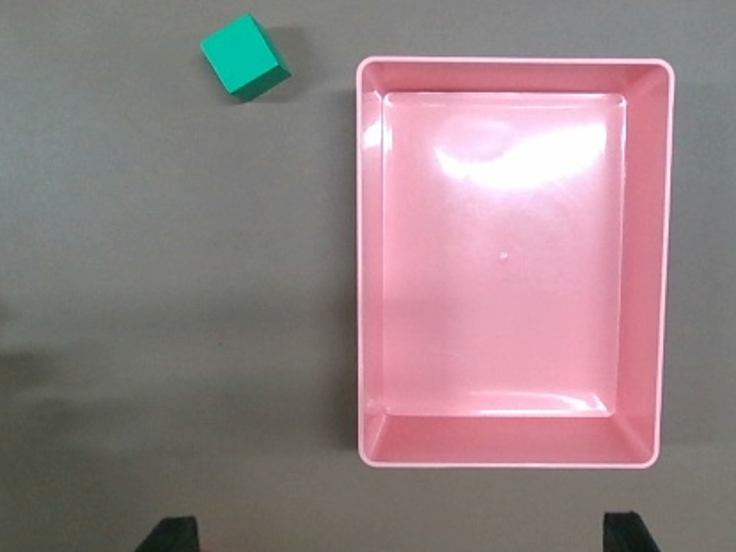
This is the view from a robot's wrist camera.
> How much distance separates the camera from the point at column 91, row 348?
About 68.5 cm
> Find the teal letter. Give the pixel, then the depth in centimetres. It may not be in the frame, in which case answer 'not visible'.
not visible
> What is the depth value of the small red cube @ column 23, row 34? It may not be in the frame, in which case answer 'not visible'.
not visible
